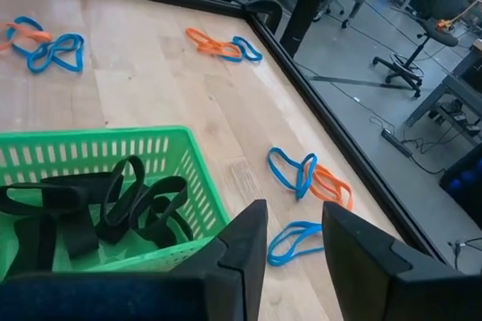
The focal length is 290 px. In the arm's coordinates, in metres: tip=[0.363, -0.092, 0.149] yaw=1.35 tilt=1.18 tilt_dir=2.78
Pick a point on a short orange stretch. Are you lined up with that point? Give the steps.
Short orange stretch: pixel (211, 47)
Spot straight below the gripper: below the image
Offset right in the image ≈ -0.064 m
Offset up in the image ≈ 0.399 m
Image right, in the arm's axes = (cos(yaw), sin(yaw)) = (cos(1.35), sin(1.35)) = (0.219, 0.976)
Image up, in the arm's axes = (-sin(yaw), cos(yaw)) = (-0.976, 0.219)
Move = offset right * image right + offset up * image up = -0.064 * (0.219, 0.976) + 0.399 * (-0.976, 0.219) = (-0.403, 0.025) m
New position = tip + move = (0.363, -0.092) + (-0.403, 0.025) = (-0.040, -0.067) m
Length of the move = sqrt((-0.403)^2 + 0.025^2) = 0.404 m
Lined up (within 0.02 m)? 0.404 >= 0.02, so no
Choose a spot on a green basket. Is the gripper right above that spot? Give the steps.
Green basket: pixel (26, 156)
Spot straight below the gripper: below the image
Offset right in the image ≈ -0.155 m
Offset up in the image ≈ 0.081 m
Image right, in the arm's axes = (cos(yaw), sin(yaw)) = (cos(1.35), sin(1.35)) = (0.219, 0.976)
Image up, in the arm's axes = (-sin(yaw), cos(yaw)) = (-0.976, 0.219)
Move = offset right * image right + offset up * image up = -0.155 * (0.219, 0.976) + 0.081 * (-0.976, 0.219) = (-0.113, -0.134) m
New position = tip + move = (0.363, -0.092) + (-0.113, -0.134) = (0.250, -0.226) m
Length of the move = sqrt((-0.113)^2 + (-0.134)^2) = 0.175 m
Lined up (within 0.02 m)? 0.175 >= 0.02, so no
